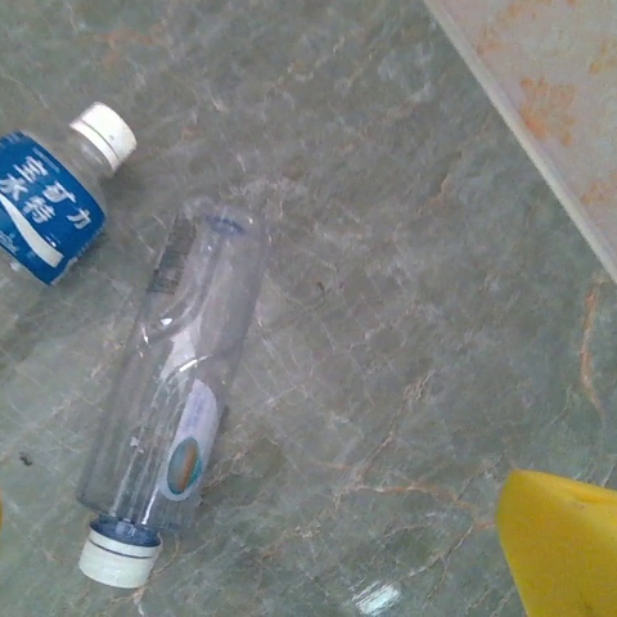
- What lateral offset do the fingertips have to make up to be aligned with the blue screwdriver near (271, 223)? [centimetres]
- I can't tell, because I don't see any blue screwdriver.
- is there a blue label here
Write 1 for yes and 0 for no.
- 1
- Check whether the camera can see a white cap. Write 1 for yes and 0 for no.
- 1
